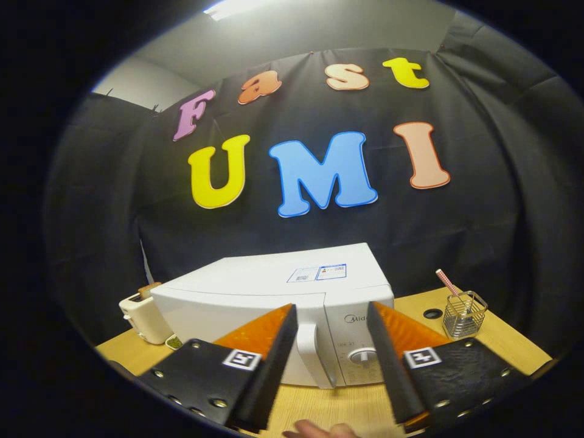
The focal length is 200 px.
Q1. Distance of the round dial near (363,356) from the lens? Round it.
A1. About 17 cm from the camera.

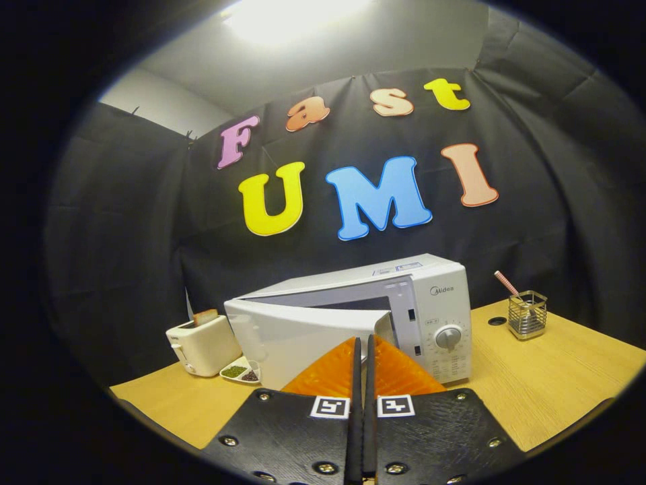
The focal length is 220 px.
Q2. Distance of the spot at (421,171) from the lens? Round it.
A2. About 68 cm from the camera.

